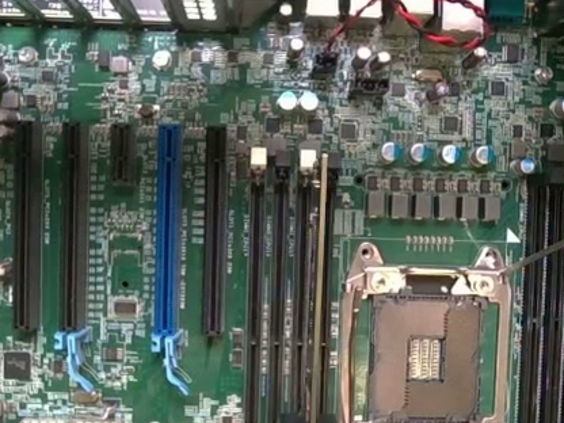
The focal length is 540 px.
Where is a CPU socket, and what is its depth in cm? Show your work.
Position in the image: (425, 358)
Edges: (339, 347), (508, 353)
Size in the image = √((508 - 339)² + (353 - 347)²) = 169 px
Physical size ≈ 7.8 cm
Depth = focal length · physical size / size in the image = 540 · 7.8 / 169 = 24.9 cm
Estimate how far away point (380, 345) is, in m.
0.241
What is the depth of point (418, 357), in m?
0.242
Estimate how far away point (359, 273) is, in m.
0.241
